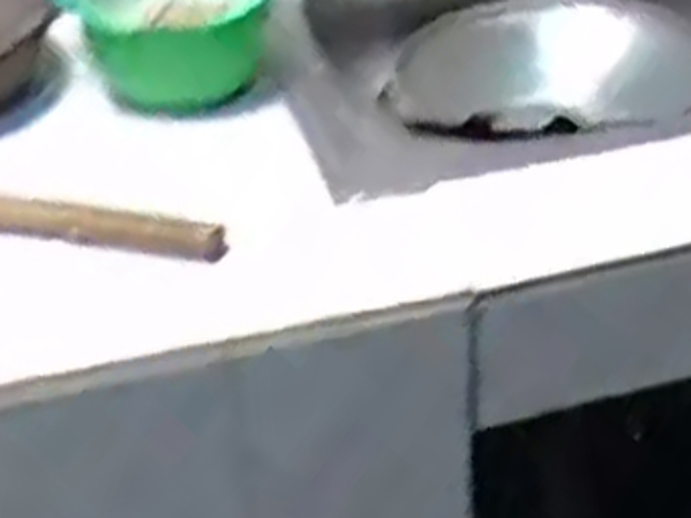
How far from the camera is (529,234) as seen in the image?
870 mm

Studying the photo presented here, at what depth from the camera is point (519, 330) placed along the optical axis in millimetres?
875

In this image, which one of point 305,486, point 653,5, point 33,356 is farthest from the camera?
point 653,5

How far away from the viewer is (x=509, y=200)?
2.913ft

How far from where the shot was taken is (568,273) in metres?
0.856

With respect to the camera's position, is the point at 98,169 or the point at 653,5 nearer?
the point at 98,169

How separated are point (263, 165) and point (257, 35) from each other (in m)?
0.114

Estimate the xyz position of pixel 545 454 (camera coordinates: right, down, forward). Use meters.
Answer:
(0.212, 0.208, 1.548)

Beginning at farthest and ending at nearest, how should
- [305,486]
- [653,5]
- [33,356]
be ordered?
1. [653,5]
2. [305,486]
3. [33,356]

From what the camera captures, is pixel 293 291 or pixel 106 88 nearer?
pixel 293 291

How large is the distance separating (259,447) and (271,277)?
112 millimetres

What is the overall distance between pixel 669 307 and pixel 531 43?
1.273ft

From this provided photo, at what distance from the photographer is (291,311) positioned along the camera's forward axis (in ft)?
2.826

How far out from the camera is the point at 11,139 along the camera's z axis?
0.971 m

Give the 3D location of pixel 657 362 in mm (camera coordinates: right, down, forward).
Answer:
(199, 67, 925)

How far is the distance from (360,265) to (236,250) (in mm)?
79

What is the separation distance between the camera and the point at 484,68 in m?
1.201

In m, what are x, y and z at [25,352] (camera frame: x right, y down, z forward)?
(-0.178, 0.052, 0.854)

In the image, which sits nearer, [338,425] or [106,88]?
[338,425]

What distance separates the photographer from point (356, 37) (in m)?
1.216

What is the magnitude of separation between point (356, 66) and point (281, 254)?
363 mm

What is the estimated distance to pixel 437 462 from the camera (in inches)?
36.77

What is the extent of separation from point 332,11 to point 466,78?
0.403 ft
